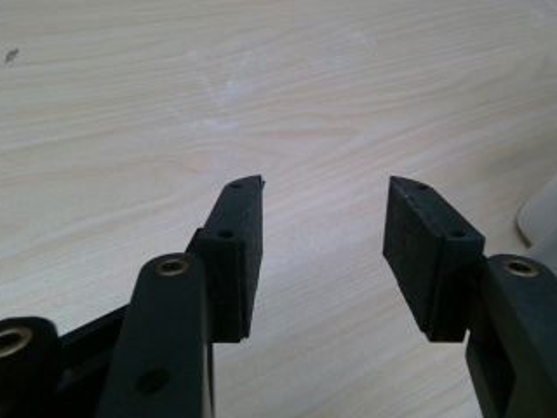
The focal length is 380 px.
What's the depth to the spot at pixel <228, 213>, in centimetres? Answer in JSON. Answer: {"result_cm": 9.1}
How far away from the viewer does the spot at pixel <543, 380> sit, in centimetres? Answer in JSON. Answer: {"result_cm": 4.9}
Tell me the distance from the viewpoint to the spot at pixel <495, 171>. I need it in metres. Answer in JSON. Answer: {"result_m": 0.245}
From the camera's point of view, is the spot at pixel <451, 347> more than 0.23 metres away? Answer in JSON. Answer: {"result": false}
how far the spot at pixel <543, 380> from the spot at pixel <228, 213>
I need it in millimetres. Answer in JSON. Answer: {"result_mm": 67}
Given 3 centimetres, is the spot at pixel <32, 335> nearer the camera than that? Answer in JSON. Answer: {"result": false}
